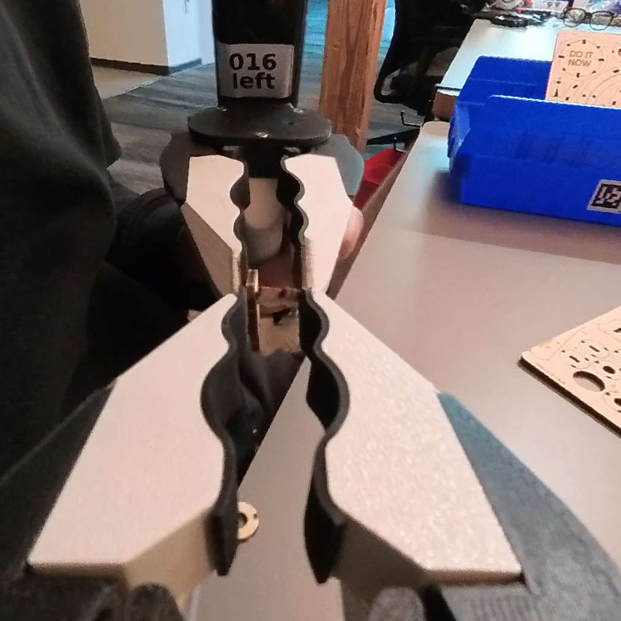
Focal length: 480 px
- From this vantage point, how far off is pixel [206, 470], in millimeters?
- ~75 mm.
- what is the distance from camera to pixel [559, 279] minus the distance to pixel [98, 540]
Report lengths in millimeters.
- ~340 mm.
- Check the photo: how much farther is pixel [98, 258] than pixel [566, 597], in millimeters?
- ~168 mm.
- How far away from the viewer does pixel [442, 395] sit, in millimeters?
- ~94 mm.
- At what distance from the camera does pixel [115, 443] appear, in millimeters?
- ~78 mm.
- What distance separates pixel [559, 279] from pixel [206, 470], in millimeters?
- ~393 mm.
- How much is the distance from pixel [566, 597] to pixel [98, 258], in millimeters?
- ~224 mm.
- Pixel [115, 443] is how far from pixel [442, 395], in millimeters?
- ~61 mm.
